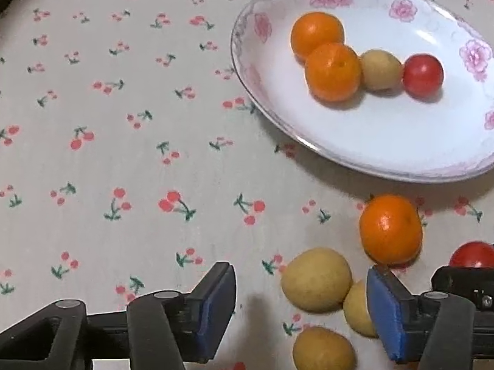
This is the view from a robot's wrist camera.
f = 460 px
Width of the red tomato at (423,76) please. Write numbers in words. Three centimetres.
Now find how far the red tomato at (423,76) is from the cloth-covered table at (62,137). Write numbers in words. Twenty-two centimetres.
Give me the depth of the tan fruit at (380,70). Write numbers in words. Twenty-seven centimetres.
